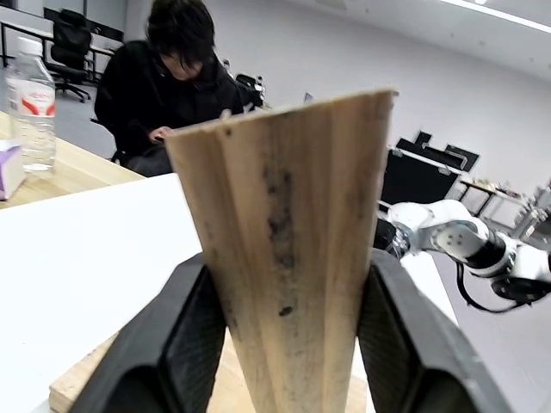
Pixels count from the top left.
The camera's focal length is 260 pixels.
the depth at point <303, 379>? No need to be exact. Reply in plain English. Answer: Point <303, 379> has a depth from the camera of 8 cm.
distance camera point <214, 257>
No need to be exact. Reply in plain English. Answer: The range from the camera to point <214, 257> is 7 cm.
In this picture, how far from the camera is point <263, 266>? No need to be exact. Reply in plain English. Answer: The distance between the lens and point <263, 266> is 6 cm.
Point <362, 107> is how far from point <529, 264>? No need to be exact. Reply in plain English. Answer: Taking depth into account, point <529, 264> and point <362, 107> are 44 cm apart.
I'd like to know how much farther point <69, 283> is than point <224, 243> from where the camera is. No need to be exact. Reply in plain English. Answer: Measured from the camera, point <69, 283> sits behind point <224, 243> by 21 cm.
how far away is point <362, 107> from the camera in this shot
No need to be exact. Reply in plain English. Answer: Seen from the camera, point <362, 107> lies at a depth of 5 cm.
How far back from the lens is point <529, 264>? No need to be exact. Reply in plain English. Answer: Relative to the camera, point <529, 264> sits at a depth of 35 cm.
